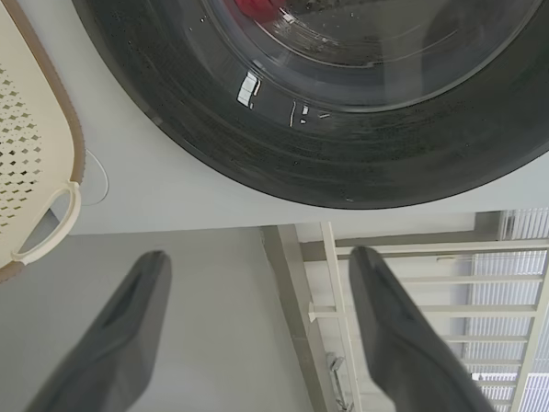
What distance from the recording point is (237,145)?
428mm

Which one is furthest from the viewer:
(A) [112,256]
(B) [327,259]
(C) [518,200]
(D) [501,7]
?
(B) [327,259]

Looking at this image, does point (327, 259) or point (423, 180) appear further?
point (327, 259)

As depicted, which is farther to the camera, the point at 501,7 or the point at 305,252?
the point at 305,252

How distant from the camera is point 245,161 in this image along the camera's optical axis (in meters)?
0.437

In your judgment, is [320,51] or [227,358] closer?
[320,51]

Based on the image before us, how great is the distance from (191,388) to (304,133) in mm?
743

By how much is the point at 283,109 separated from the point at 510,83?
19.2 cm

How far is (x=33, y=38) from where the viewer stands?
0.418 metres

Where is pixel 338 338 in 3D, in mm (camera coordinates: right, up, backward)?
(288, -593, -1992)

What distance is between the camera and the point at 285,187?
0.446m

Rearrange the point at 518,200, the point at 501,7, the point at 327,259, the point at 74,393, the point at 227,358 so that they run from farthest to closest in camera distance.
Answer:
1. the point at 327,259
2. the point at 227,358
3. the point at 518,200
4. the point at 501,7
5. the point at 74,393

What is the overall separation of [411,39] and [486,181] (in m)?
0.147

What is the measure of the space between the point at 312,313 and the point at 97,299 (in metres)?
1.329

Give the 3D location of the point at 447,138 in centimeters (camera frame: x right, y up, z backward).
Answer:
(15.2, 5.9, -39.7)

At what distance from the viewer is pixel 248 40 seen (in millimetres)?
421

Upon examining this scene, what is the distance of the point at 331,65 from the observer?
44.1cm

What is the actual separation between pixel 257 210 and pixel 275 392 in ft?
4.063

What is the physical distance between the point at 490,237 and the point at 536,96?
4.768 ft

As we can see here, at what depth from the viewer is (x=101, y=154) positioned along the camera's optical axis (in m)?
0.501

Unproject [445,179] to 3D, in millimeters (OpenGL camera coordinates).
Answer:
(155, 23, -409)

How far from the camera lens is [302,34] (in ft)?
1.475

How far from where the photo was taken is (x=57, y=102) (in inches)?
17.79
